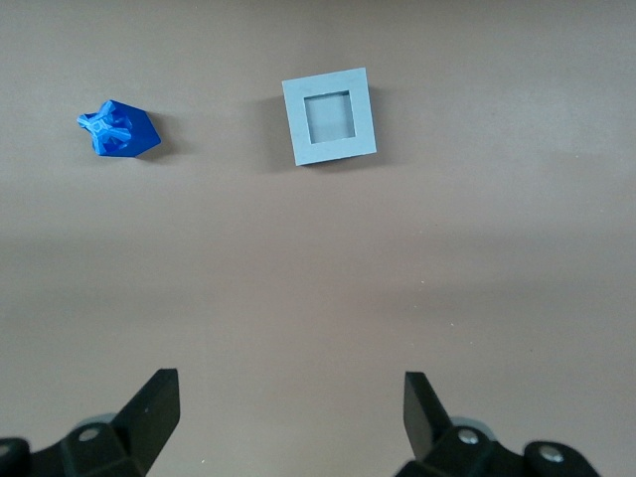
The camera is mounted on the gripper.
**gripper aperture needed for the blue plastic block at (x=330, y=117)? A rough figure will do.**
9 cm

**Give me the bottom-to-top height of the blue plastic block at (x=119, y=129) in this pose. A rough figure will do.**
9 cm

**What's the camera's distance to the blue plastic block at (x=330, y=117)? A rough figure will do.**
42 cm

